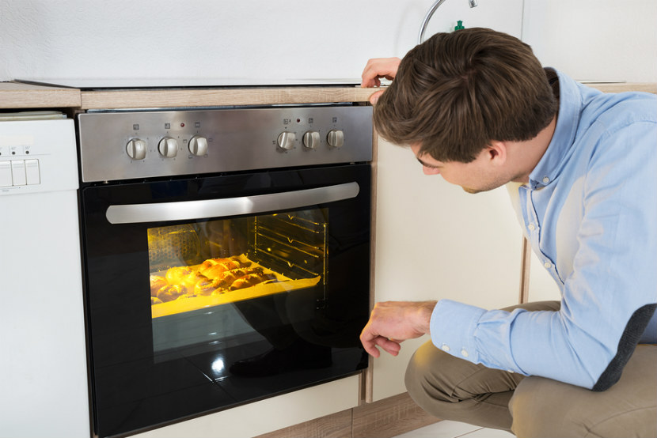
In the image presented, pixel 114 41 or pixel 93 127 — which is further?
pixel 114 41

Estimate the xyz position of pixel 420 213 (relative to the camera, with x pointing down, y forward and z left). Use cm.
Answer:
(-1, 160, -23)

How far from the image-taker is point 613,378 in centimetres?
95

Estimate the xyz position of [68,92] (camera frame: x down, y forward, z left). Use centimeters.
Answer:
(-22, 111, 46)

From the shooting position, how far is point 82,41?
1664 mm

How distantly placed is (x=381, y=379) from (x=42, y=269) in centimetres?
88

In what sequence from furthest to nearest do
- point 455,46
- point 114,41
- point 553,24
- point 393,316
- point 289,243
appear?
point 553,24, point 114,41, point 289,243, point 393,316, point 455,46

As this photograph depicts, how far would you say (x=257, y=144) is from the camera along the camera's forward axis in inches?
51.9

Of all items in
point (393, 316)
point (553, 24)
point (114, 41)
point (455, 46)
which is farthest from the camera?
point (553, 24)

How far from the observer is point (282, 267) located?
4.74 feet

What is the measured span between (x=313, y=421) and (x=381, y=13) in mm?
1317

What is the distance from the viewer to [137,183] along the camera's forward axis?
1218 millimetres

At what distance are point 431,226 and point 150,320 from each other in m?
0.73

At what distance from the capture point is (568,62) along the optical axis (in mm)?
2498

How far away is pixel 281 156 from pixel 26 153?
49cm

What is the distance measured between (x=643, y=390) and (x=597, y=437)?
10 centimetres

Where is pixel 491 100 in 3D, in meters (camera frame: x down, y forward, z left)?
(-0.17, 0.90, -0.23)

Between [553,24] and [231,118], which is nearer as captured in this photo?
[231,118]

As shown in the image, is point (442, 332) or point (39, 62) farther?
point (39, 62)

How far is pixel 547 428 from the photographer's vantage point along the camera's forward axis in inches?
39.6

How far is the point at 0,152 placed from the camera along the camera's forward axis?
1072mm

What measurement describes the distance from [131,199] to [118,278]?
158 mm

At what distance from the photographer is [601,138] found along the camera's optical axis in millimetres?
943
